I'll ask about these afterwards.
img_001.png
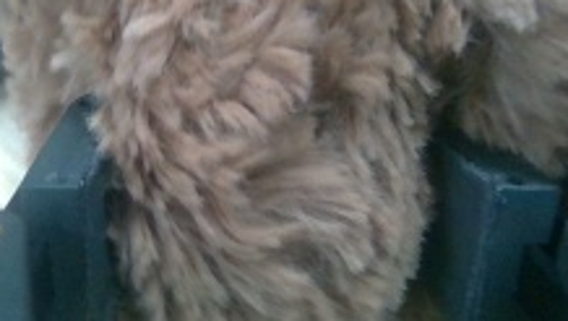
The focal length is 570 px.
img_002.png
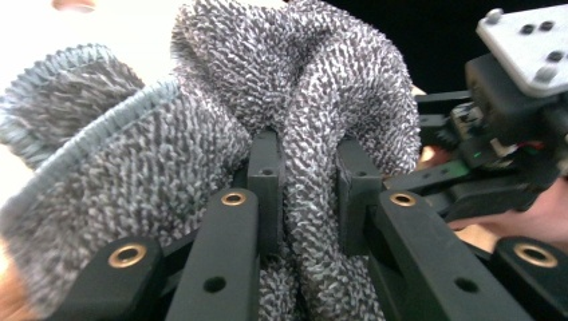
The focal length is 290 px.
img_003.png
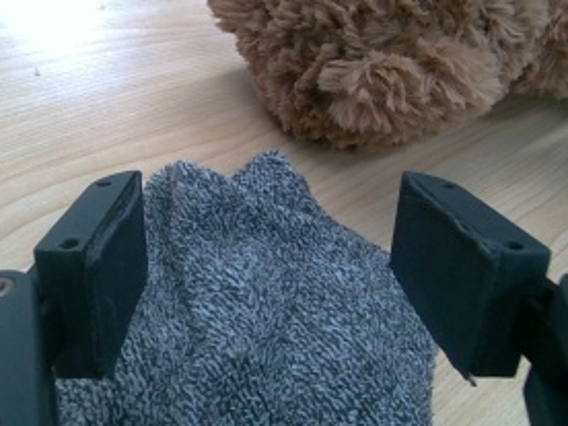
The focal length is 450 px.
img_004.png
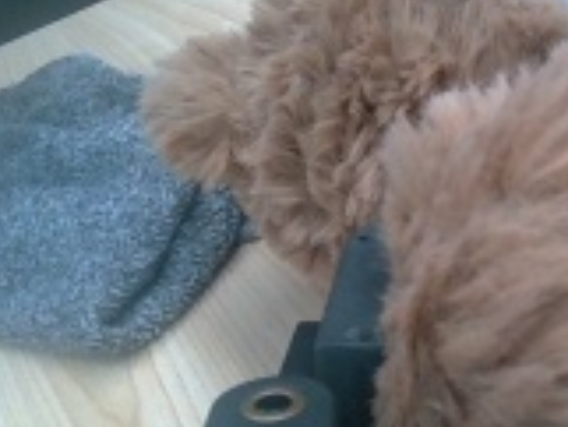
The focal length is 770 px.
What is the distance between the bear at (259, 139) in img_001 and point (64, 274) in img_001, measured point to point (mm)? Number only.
30
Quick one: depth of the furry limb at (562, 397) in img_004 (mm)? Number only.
67
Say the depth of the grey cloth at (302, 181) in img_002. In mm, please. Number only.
90
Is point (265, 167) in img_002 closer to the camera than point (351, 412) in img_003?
Yes.
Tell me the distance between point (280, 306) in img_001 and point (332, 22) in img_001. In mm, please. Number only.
37
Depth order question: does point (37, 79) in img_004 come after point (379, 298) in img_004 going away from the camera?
Yes.
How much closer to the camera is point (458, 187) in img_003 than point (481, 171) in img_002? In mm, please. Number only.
46
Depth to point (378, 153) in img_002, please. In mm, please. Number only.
107
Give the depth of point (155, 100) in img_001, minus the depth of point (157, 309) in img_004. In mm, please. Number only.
-168
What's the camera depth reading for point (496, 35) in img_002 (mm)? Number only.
128
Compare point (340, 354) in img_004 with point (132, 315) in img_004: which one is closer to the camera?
point (340, 354) in img_004
